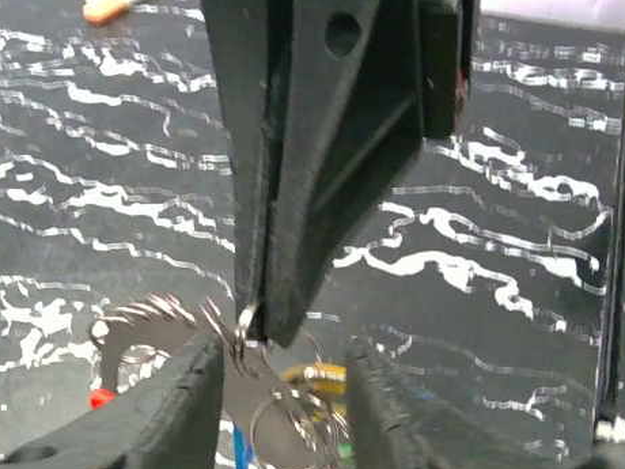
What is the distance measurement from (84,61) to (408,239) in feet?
1.160

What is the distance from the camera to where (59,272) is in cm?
33.6

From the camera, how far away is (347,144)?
6.22 inches

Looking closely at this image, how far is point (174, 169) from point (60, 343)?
0.156m

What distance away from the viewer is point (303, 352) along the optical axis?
0.293 meters

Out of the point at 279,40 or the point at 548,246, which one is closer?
the point at 279,40

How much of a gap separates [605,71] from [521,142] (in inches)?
5.83

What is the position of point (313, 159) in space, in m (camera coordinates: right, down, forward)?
(0.000, -0.017, 0.141)

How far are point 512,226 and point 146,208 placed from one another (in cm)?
23.2

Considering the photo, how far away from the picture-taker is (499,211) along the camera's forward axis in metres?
0.378

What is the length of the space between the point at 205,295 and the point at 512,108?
294mm

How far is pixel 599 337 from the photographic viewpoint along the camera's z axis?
0.304 metres

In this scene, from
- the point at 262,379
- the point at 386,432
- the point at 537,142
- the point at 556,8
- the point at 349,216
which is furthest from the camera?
the point at 556,8

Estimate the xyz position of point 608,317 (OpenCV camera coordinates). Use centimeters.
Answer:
(15.7, 4.4, 31.5)

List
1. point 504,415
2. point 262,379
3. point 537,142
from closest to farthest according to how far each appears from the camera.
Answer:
point 262,379, point 504,415, point 537,142

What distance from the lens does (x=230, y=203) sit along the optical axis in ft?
1.257

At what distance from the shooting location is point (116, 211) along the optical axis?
376 millimetres

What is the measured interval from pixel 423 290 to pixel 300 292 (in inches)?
7.25

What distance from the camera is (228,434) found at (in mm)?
259

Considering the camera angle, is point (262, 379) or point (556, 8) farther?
point (556, 8)

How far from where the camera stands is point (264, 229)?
0.491ft

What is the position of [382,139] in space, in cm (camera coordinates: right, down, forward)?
(2.1, -2.8, 18.0)

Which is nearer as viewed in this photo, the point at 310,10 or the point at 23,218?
the point at 310,10
